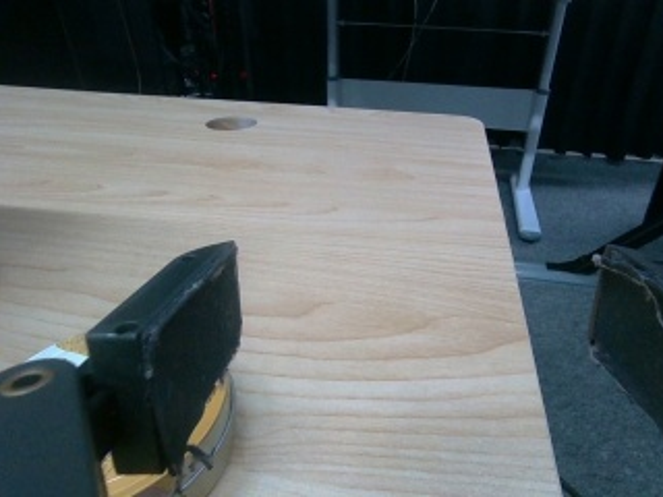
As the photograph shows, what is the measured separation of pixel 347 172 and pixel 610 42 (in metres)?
1.921

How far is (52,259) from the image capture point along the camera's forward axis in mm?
248

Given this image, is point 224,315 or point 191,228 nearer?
point 224,315

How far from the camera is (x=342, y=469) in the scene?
14.1 cm

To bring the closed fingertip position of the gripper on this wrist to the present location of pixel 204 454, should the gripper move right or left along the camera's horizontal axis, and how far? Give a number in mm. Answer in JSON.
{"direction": "left", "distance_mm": 53}

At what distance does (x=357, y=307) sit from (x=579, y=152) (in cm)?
213.2

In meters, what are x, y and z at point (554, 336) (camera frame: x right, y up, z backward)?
(0.554, -0.219, -1.074)

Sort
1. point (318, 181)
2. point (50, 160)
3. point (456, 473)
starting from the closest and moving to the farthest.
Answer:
point (456, 473)
point (318, 181)
point (50, 160)

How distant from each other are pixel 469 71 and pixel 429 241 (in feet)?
5.623

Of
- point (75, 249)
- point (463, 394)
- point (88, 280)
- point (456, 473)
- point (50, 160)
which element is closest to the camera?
point (456, 473)

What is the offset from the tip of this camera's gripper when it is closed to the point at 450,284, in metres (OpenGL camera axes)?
(0.041, -0.012, -0.110)

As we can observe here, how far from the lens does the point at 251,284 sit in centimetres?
22.5

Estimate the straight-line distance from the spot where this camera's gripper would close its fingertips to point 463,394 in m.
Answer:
0.077

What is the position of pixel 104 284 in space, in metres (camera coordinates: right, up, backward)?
(-0.109, -0.018, -0.228)

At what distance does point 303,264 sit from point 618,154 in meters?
2.175

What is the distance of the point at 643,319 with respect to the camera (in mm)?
75

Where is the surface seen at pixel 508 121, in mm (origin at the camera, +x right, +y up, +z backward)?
(639, 460, -1570)

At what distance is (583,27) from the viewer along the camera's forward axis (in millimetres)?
1701

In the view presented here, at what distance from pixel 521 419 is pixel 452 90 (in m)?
1.566

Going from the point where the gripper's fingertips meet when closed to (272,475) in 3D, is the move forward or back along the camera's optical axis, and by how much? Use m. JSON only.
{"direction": "forward", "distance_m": 0.029}

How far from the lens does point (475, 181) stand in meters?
0.331

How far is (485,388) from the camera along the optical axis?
165mm

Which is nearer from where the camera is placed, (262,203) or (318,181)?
(262,203)

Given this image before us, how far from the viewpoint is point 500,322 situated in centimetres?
19.6

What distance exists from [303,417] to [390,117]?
38.6cm

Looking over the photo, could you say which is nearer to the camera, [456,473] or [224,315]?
[224,315]

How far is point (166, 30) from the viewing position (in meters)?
1.723
